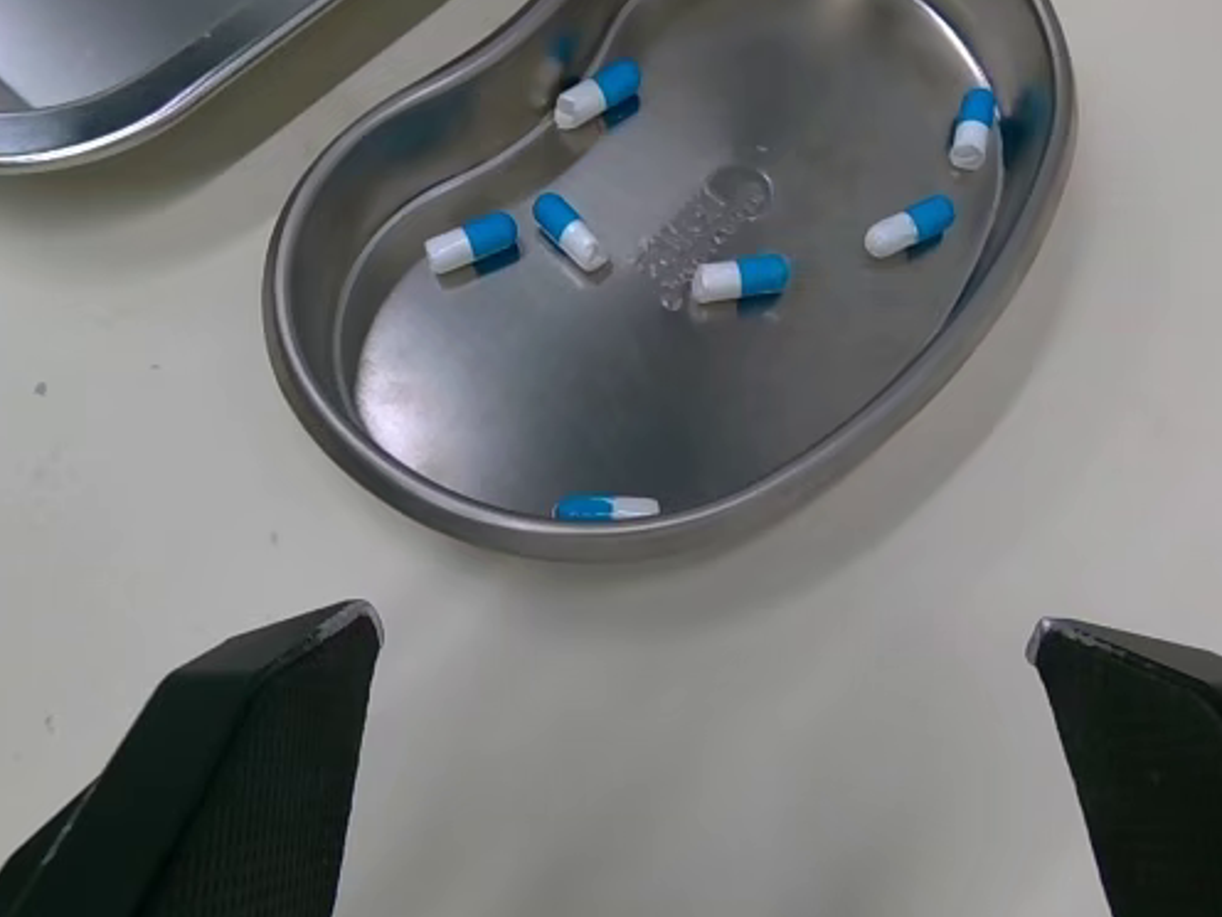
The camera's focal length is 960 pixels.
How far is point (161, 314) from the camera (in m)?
0.19
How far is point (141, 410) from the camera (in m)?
0.19
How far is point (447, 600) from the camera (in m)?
0.18
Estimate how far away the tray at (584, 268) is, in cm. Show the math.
Actual size ≈ 13.8 cm
Edge pixels: (267, 268), (1026, 268)
Size in pixels = 1026 - 267 = 759 px
Depth = focal length · actual size / size in pixels = 960 · 13.8 / 759 = 17.5 cm
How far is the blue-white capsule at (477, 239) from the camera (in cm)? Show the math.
Actual size ≈ 1.9 cm
Edge pixels: (429, 258), (517, 224)
Size in pixels = √((517 - 429)² + (258 - 224)²) = 94 px
Depth = focal length · actual size / size in pixels = 960 · 1.9 / 94 = 19.4 cm
